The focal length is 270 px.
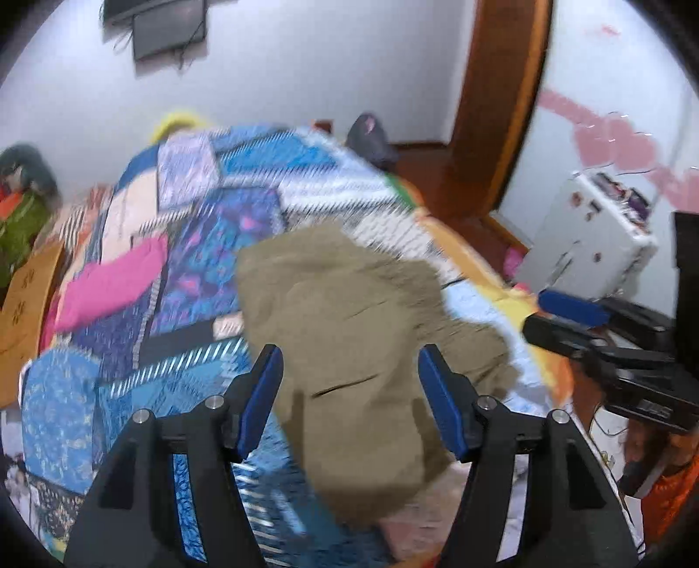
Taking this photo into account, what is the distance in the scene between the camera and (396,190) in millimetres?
529

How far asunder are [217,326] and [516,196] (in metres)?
1.406

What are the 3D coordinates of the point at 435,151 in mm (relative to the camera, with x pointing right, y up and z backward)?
(735, 1133, -2063)

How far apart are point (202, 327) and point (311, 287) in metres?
0.125

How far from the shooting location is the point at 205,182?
53.6cm

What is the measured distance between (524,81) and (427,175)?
101.6 centimetres

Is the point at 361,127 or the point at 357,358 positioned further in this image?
the point at 361,127

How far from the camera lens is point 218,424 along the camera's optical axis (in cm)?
6.3

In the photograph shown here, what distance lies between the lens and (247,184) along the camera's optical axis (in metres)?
0.422

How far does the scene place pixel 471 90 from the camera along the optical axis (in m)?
1.591

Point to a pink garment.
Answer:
(109, 284)

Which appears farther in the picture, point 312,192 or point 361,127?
point 361,127

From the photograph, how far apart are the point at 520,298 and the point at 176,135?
3.200ft

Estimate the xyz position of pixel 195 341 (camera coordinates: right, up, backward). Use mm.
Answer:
(-149, -57, -223)

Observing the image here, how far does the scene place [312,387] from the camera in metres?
0.153

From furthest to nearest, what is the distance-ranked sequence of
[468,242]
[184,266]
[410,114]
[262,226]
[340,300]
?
1. [410,114]
2. [468,242]
3. [262,226]
4. [184,266]
5. [340,300]

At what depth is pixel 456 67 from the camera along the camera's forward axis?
5.131 feet

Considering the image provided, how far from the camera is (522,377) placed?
249mm
